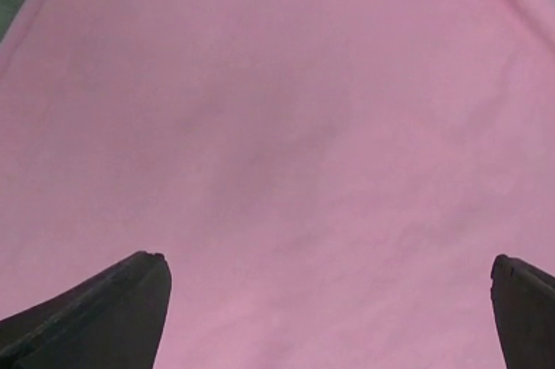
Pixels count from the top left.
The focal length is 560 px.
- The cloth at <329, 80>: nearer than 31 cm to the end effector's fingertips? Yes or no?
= Yes
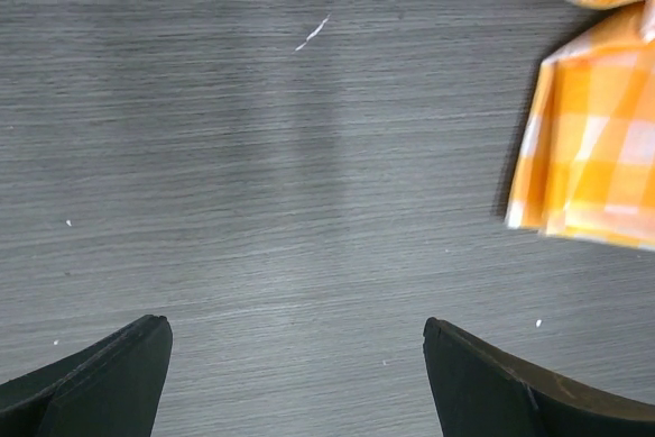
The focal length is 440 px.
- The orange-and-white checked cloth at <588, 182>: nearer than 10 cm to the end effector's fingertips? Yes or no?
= No
